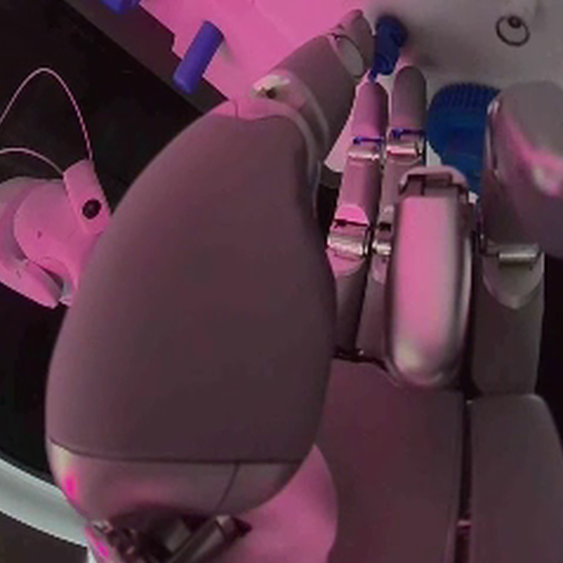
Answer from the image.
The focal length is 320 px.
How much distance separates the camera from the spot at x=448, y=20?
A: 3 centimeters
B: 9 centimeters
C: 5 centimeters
B
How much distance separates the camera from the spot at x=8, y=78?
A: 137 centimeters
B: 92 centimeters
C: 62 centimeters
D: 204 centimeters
C
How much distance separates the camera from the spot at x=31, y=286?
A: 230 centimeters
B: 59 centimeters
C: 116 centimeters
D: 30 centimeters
D
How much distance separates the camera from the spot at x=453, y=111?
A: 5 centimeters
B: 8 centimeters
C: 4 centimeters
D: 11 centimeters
D
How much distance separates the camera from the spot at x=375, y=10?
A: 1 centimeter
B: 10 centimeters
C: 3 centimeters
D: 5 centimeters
B
